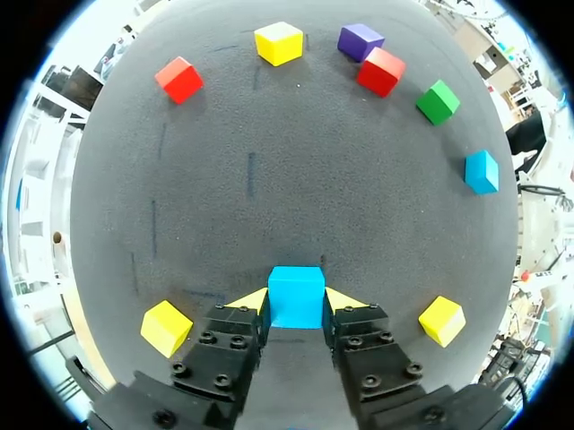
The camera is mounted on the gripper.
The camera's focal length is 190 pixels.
Guess how far the spot at (254, 179) is from the lens. -> 12.4 cm
I'd like the distance from the camera to the spot at (369, 96). -> 12.7 cm
Give the depth of the spot at (399, 207) relative to the camera. -> 12.5 cm
